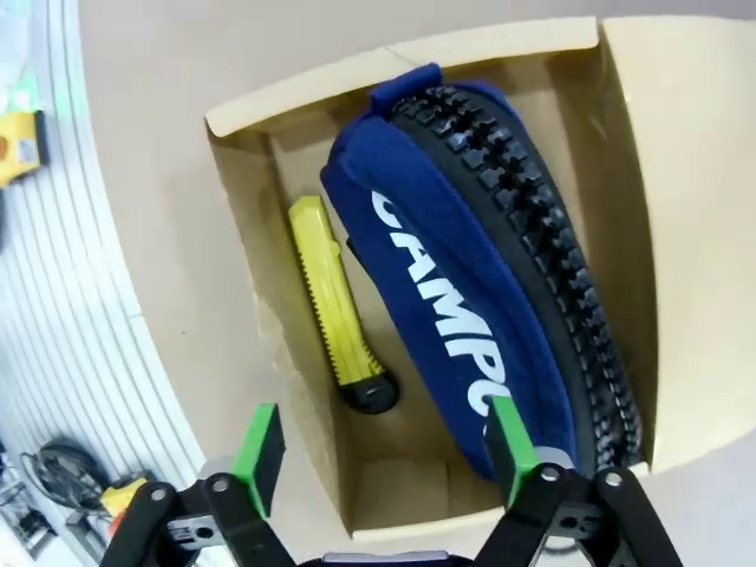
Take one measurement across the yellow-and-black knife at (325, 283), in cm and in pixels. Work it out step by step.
Actual size ≈ 14.6 cm
Edges: (293, 205), (379, 412)
Size in pixels = √((379 − 293)² + (412 − 205)²) = 224 px
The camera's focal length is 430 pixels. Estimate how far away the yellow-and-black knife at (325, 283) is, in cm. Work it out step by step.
Depth = focal length × actual size / size in pixels = 430 × 14.6 / 224 = 28.0 cm
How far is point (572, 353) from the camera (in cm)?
13.6
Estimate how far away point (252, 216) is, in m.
0.199
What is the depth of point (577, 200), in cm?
24.2
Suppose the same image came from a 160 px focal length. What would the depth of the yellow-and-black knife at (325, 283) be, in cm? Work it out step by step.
Depth = focal length × actual size / size in pixels = 160 × 14.6 / 224 = 10.4 cm
